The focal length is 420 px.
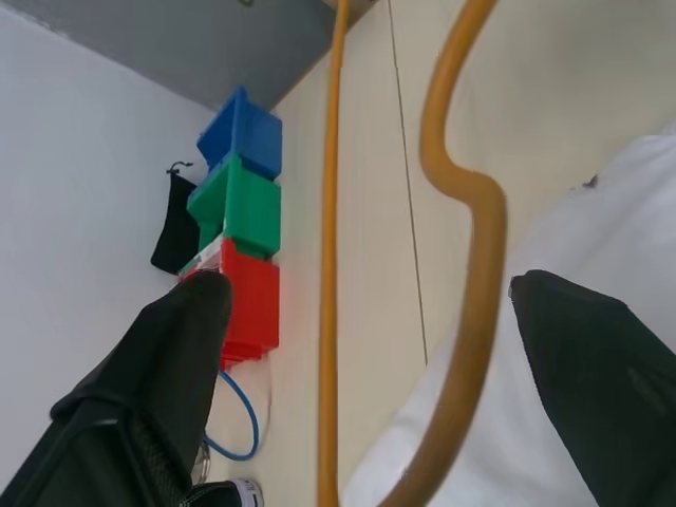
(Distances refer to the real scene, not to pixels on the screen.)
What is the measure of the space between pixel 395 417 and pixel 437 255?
0.126 metres

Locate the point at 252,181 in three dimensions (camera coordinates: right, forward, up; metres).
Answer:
(-0.112, 0.545, 0.098)

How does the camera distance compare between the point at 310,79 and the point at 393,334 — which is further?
the point at 310,79

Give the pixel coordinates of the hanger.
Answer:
[487, 232]

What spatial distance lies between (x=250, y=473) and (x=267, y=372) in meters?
0.108

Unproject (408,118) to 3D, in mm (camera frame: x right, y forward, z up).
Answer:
(68, 402, 133)

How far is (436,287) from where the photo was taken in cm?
31.8

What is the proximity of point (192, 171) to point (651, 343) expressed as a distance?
725 millimetres

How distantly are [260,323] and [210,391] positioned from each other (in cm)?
39.3

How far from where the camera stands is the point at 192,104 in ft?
2.575

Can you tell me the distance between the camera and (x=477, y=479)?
232 millimetres

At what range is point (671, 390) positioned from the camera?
0.059 meters

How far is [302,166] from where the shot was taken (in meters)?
0.551

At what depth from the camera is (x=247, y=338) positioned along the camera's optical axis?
444mm

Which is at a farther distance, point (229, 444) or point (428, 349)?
point (229, 444)

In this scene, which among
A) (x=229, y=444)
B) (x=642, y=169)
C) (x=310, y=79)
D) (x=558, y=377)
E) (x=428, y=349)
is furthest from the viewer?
(x=310, y=79)

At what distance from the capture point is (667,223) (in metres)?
0.186

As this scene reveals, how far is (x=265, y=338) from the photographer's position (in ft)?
1.518
